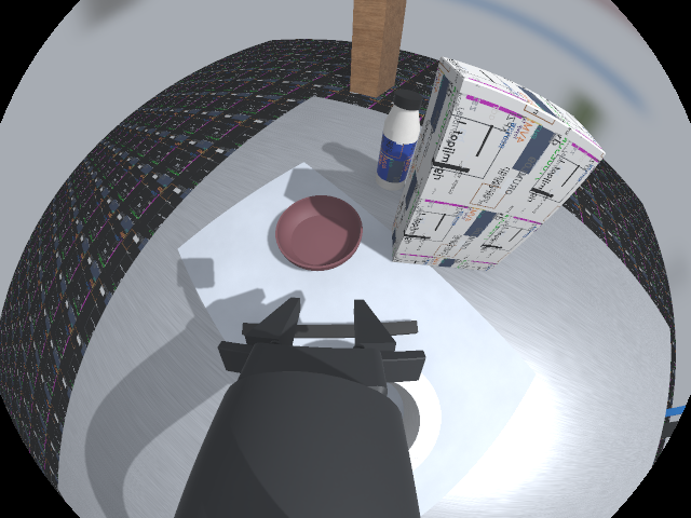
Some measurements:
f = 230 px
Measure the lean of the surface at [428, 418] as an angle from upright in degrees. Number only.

90

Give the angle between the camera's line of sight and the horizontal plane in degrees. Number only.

63

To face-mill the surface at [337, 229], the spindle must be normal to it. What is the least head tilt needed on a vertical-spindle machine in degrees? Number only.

0

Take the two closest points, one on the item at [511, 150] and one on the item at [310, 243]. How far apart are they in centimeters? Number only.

4

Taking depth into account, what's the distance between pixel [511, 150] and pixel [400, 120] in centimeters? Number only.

14

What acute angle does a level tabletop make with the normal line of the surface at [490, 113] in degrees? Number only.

0

